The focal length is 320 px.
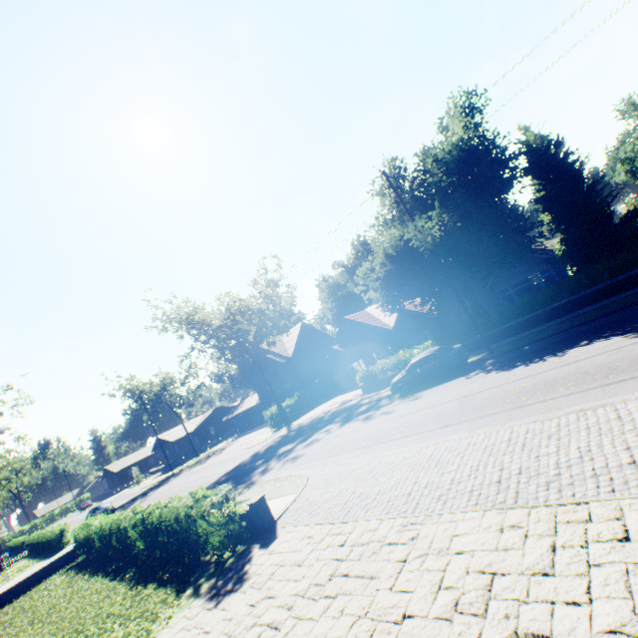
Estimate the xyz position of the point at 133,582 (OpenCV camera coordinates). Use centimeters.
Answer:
(-651, 923, 1116)

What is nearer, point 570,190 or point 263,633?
point 263,633

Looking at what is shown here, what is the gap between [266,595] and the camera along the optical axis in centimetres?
661

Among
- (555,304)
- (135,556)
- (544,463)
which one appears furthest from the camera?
(555,304)

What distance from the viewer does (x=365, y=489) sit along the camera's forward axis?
895cm

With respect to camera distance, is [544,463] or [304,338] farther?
[304,338]

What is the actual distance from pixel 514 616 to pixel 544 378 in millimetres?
8383

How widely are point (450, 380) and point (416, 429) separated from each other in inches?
231

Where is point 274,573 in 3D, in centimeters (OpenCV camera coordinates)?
(-101, 579, 726)

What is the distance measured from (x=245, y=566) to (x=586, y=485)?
789 cm

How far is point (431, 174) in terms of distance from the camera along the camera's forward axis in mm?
20969

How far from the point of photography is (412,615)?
4.45 meters

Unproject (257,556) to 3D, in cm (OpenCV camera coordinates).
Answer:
(-163, 631, 847)

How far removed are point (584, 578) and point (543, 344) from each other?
12.7m

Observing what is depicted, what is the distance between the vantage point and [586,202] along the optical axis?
58.8ft

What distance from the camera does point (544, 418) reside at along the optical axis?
7.82 meters

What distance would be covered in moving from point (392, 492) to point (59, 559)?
80.1 feet

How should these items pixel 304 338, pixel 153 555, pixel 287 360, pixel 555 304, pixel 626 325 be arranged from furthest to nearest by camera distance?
pixel 304 338 → pixel 287 360 → pixel 555 304 → pixel 153 555 → pixel 626 325

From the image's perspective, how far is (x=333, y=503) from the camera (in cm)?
917

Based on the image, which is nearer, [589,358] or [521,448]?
[521,448]

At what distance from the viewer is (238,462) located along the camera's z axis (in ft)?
85.0

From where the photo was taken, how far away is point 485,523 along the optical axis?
17.8ft

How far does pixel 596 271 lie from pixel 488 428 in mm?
13446
